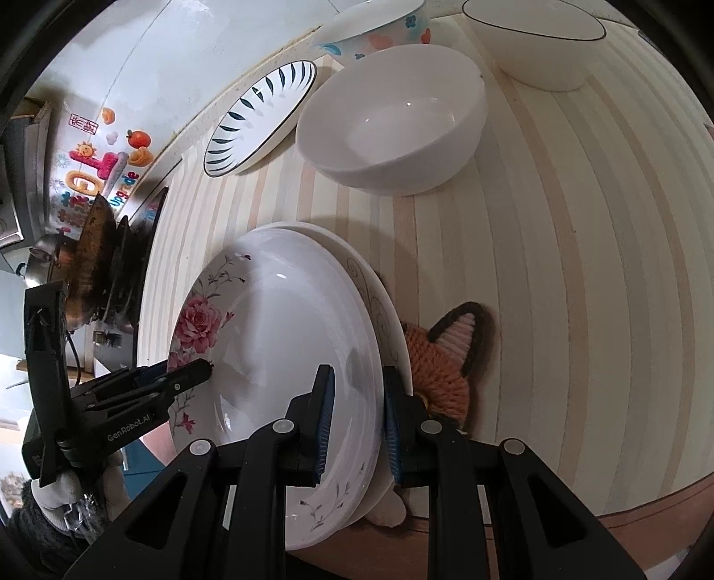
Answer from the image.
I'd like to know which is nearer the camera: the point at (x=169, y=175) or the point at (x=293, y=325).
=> Of the point at (x=169, y=175) and the point at (x=293, y=325), nearest the camera position is the point at (x=293, y=325).
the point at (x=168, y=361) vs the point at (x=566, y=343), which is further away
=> Of the point at (x=168, y=361) and the point at (x=566, y=343), the more remote from the camera is the point at (x=168, y=361).
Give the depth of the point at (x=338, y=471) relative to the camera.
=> From where the picture was taken, the point at (x=338, y=471) is about 12.0 cm away.
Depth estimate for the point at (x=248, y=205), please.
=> Looking through the camera, the point at (x=248, y=205) is about 24.7 cm away.
